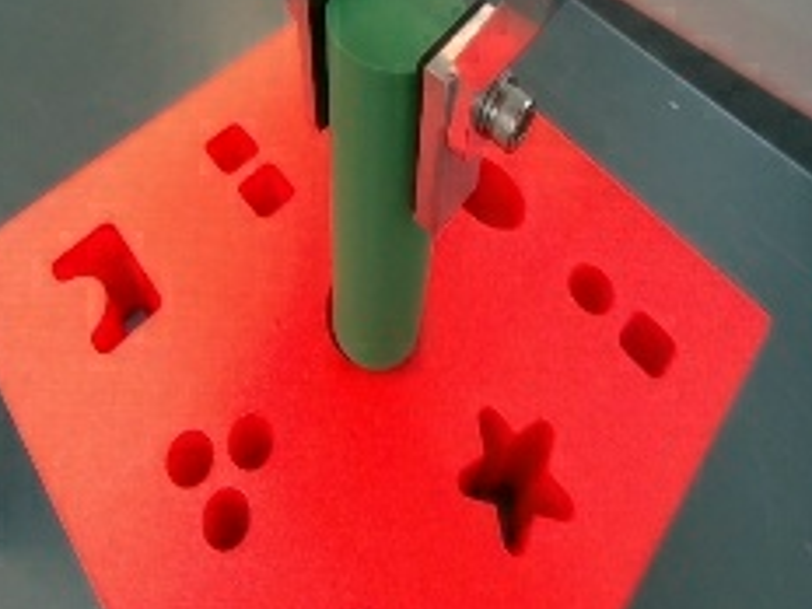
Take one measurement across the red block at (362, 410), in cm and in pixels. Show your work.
Actual size ≈ 23.1 cm
Opposite edges: (98, 596), (646, 212)
Apparent size = √((646 − 98)² + (596 − 212)²) = 669 px
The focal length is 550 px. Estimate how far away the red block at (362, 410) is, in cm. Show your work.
Depth = focal length × actual size ÷ apparent size = 550 × 23.1 ÷ 669 = 19.0 cm
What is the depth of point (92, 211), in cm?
22.1
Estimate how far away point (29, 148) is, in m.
0.30
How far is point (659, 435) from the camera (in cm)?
18.9
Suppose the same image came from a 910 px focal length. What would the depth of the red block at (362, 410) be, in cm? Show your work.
Depth = focal length × actual size ÷ apparent size = 910 × 23.1 ÷ 669 = 31.4 cm
